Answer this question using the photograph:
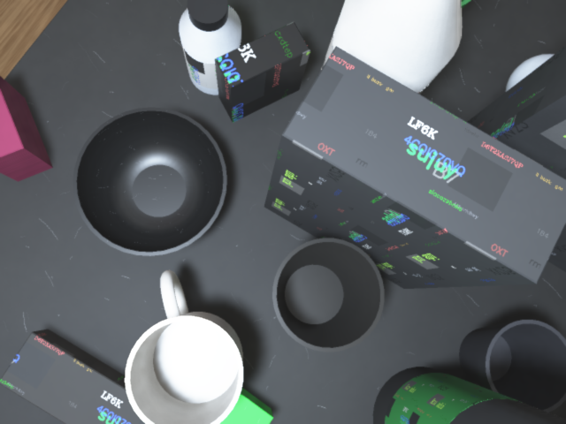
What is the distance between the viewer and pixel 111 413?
0.43m

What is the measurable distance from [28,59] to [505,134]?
0.42m

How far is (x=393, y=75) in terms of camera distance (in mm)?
333

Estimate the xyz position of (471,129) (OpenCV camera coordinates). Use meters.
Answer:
(0.098, -0.043, 0.285)

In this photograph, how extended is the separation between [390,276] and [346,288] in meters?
0.04

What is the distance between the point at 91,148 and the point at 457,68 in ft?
1.16

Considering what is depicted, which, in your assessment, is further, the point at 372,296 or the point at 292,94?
the point at 292,94

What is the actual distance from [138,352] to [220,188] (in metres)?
0.15

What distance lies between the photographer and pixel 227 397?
0.43 metres

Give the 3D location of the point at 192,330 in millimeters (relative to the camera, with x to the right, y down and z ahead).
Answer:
(-79, 104, 481)

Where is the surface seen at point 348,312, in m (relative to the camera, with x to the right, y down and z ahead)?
(0.056, 0.085, 0.468)

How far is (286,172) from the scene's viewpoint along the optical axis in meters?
0.34

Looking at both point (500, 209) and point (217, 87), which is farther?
point (217, 87)

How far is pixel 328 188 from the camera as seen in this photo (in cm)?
32.4

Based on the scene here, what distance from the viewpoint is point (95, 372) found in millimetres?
437

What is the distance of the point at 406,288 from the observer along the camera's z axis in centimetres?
49.4

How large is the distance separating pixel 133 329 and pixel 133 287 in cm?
3.6

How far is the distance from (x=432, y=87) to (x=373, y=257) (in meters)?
0.20

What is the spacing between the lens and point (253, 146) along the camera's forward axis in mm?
514

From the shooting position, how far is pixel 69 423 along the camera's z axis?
1.411 ft

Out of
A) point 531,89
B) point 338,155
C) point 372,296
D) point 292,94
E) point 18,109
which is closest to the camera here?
point 338,155

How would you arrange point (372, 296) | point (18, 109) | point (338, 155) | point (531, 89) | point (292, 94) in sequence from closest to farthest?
1. point (338, 155)
2. point (531, 89)
3. point (372, 296)
4. point (18, 109)
5. point (292, 94)

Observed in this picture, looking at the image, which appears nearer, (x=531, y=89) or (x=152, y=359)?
(x=531, y=89)
